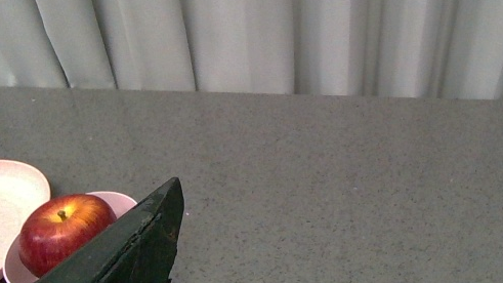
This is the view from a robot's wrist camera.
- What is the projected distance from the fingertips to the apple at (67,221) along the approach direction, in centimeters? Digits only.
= 17.2
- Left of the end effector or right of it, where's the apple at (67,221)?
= left
